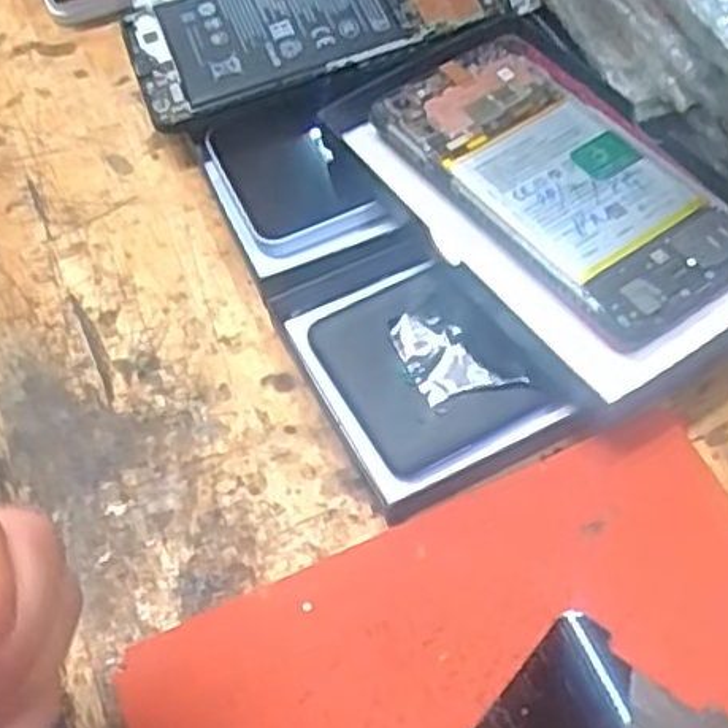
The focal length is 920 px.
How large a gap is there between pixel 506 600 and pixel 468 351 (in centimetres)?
9.5

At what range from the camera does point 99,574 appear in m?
0.310

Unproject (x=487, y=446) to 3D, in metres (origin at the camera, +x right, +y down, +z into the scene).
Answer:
(0.043, 0.029, 0.314)

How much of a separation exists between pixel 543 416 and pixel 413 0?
207 millimetres

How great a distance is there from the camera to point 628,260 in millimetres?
327

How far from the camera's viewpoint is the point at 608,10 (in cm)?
38.4

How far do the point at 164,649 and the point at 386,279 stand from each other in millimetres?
161

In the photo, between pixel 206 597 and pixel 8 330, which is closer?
pixel 206 597

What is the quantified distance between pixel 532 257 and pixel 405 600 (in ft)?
0.435

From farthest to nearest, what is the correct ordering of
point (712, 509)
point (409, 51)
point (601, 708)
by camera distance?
point (409, 51) → point (712, 509) → point (601, 708)

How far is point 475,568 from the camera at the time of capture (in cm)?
29.5

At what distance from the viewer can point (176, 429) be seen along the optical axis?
0.341 m

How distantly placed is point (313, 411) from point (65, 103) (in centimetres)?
21.4

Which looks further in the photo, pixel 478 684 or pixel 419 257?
pixel 419 257

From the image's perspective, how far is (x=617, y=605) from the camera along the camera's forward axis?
0.926ft

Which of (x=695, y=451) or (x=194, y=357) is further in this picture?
(x=194, y=357)

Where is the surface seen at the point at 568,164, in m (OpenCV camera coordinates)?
(0.078, -0.076, 0.354)

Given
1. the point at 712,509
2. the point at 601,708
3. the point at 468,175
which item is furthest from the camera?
the point at 468,175

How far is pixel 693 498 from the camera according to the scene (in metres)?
0.301

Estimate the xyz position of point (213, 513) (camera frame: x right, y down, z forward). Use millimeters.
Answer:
(-52, 52, 321)

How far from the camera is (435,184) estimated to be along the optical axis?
0.363 m

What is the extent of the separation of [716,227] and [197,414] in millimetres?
201

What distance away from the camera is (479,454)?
1.025 feet
